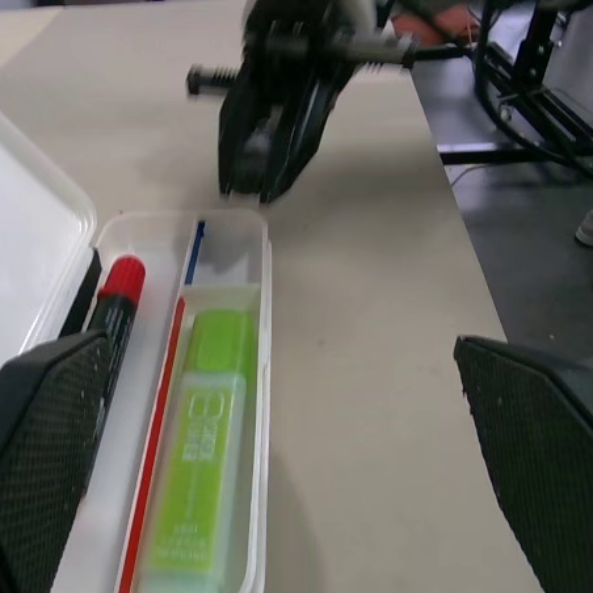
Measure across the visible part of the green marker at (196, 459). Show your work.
Real size ~ 2.6 cm
Edge pixels: (165, 455), (238, 465)
Size in pixels = sqrt((238 - 165)**2 + (465 - 455)**2) = 74 px
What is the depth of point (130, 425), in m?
0.20
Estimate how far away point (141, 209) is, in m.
0.31
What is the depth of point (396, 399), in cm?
20.3
